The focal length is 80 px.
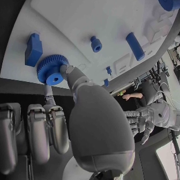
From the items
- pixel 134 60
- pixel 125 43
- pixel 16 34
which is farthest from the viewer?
pixel 134 60

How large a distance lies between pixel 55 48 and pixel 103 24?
67 mm

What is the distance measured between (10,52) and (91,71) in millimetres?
182

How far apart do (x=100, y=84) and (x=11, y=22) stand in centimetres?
34.3

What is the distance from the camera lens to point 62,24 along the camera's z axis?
6.1 cm

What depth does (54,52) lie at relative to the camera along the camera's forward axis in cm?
10.1

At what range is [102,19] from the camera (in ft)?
0.249

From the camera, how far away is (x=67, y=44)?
101 millimetres

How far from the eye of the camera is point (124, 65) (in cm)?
25.3

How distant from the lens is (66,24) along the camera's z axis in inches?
2.46

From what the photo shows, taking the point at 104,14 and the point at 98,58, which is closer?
the point at 104,14

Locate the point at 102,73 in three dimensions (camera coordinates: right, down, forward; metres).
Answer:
(0.041, -0.043, 0.256)

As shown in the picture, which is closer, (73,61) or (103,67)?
(73,61)

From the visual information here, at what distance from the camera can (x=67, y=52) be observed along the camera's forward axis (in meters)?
0.114

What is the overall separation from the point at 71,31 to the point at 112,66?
0.190m

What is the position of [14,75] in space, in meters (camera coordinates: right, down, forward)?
(-0.120, -0.023, 0.085)

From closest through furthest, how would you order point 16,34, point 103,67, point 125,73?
point 16,34 → point 103,67 → point 125,73

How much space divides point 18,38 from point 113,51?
0.500 feet

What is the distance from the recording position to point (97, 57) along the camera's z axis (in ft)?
0.464

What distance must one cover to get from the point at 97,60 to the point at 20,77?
146 millimetres

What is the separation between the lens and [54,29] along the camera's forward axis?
73mm

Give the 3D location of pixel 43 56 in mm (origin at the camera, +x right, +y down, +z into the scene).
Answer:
(-65, -40, 95)

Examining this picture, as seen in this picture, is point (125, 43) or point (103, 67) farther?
point (103, 67)
